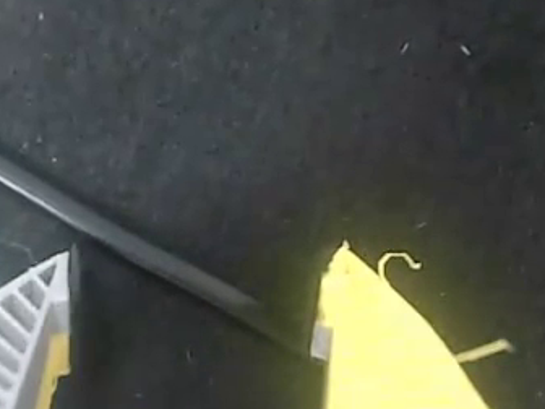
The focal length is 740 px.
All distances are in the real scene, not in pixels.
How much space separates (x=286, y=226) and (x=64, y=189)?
0.04m

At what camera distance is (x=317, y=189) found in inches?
5.12

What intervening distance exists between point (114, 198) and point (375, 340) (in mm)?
48

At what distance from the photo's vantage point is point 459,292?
13.7 centimetres

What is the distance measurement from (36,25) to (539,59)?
8.7 cm

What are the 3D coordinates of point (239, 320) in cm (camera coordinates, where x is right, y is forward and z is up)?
(-0.6, 12.8, -2.0)

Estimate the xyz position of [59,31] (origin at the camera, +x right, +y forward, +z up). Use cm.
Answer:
(-3.5, 11.8, 2.9)

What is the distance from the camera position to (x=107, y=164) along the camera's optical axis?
0.399 ft

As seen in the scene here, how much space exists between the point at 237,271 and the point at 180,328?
0.045ft

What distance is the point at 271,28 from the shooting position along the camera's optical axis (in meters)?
0.13

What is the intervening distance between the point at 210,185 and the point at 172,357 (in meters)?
0.03

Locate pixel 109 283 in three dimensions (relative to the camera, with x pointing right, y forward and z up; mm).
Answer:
(-27, 123, -13)

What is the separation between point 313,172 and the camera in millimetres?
130

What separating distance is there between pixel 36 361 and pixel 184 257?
35mm

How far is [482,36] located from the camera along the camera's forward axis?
0.14 metres

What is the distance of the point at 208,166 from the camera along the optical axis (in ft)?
0.41

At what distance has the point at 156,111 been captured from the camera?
0.403 feet

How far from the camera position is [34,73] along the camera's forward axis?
0.12 meters
